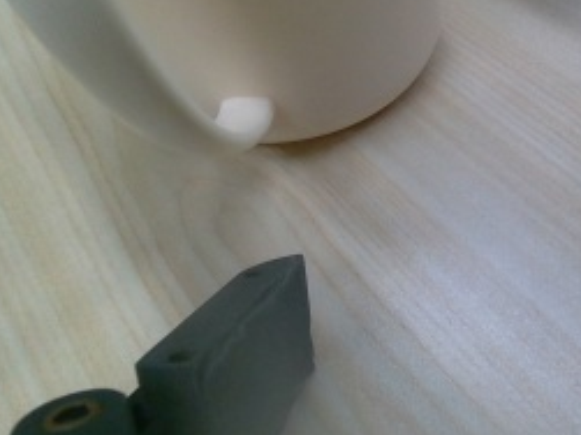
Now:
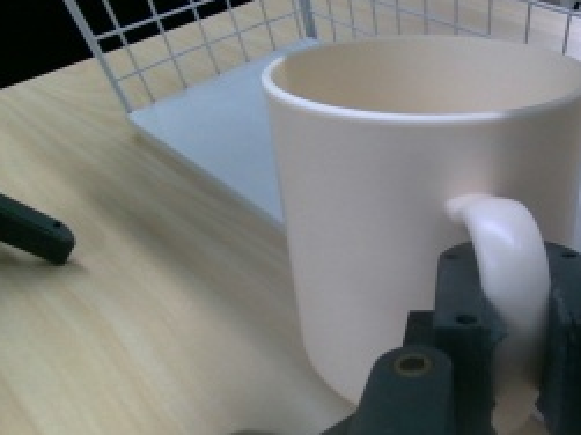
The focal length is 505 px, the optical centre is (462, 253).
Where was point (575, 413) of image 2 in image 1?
on the gripper
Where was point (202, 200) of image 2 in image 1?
out of view
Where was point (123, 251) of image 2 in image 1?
out of view
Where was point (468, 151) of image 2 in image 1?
out of view
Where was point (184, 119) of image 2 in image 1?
out of view
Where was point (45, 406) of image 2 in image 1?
out of view
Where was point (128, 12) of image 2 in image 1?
out of view
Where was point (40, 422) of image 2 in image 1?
out of view
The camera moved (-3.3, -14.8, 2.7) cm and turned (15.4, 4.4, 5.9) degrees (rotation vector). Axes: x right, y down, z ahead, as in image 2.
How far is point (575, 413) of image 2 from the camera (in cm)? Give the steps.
Match in image 1: it moves with the camera, so can't triangulate
Depth ≈ 7.9 cm
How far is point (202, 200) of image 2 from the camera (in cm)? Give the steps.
Match in image 1: out of view, so can't triangulate
Depth ≈ 28.8 cm
